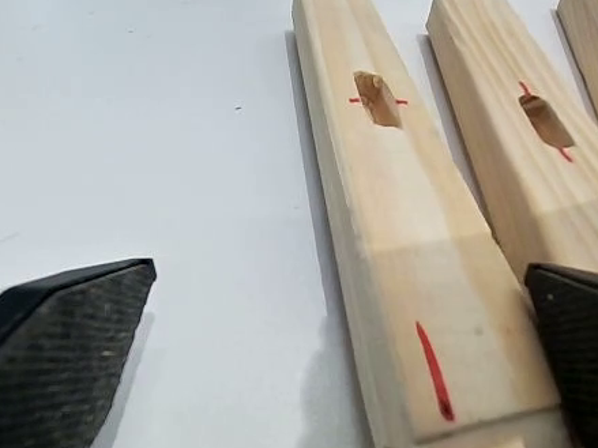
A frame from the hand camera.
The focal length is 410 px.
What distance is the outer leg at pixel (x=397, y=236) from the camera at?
~9.3 cm.
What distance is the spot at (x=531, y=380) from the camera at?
~7.2 cm.
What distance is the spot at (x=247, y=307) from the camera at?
~11.4 cm.
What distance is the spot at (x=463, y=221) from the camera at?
~9.9 cm.
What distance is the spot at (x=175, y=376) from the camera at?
~10.1 cm.
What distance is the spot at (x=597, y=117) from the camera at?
~17.4 cm.
